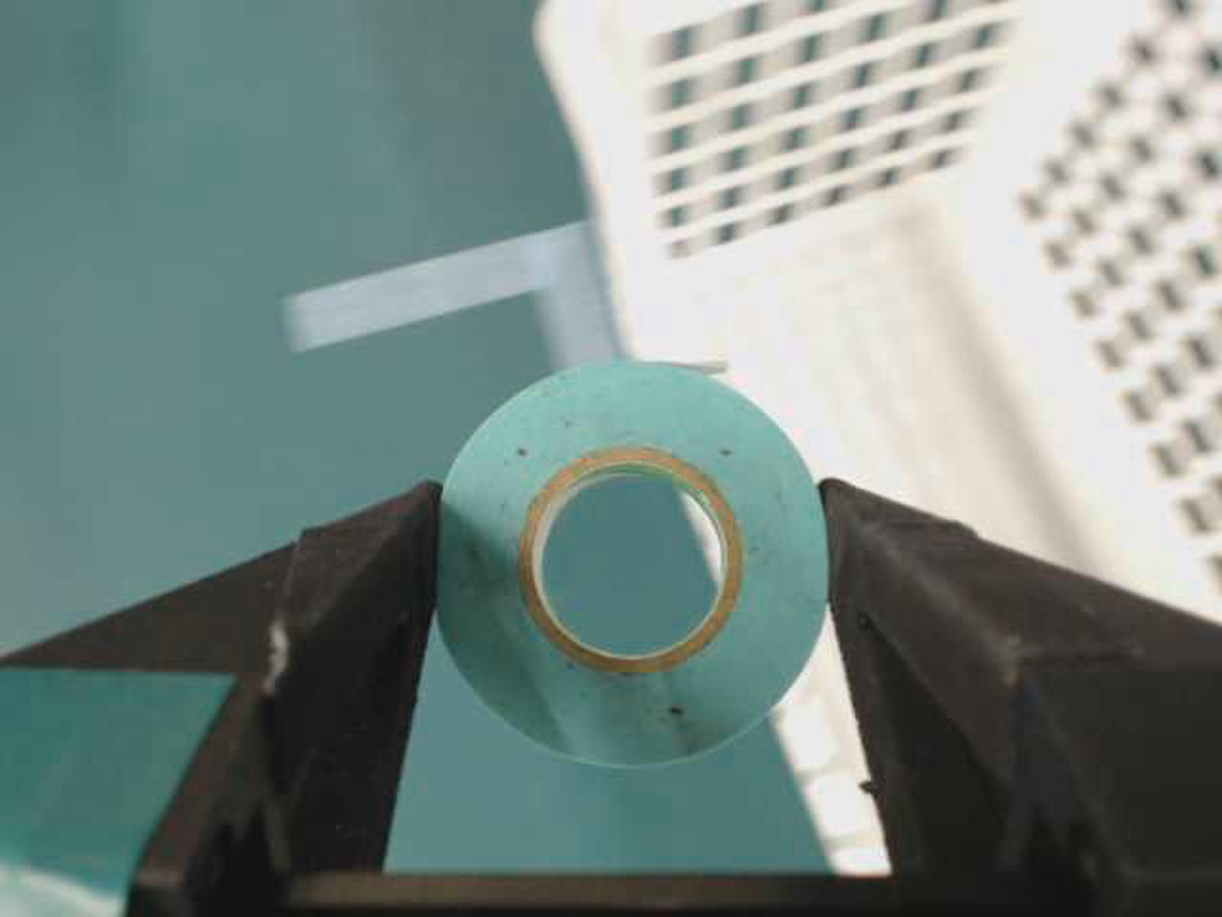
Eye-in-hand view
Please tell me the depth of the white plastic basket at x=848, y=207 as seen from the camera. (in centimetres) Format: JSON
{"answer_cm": 34.5}
